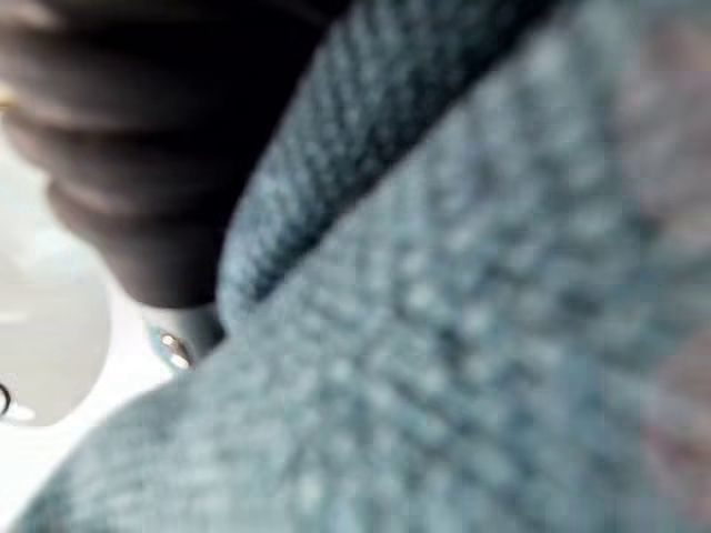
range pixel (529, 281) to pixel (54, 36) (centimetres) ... 12
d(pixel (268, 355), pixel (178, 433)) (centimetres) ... 3
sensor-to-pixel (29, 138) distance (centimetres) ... 8
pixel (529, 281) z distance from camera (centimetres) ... 4
